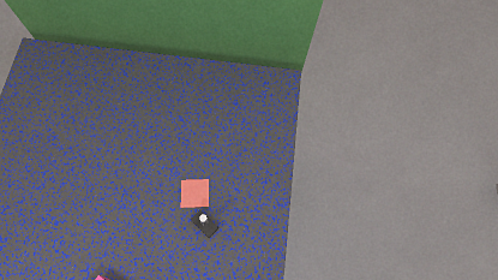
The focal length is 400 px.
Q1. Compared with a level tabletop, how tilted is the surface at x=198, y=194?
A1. 0 deg.

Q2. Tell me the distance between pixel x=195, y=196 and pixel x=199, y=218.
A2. 0.100 m.

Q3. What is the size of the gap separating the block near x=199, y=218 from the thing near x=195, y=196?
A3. 0.010 m.

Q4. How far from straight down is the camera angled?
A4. 21 deg.

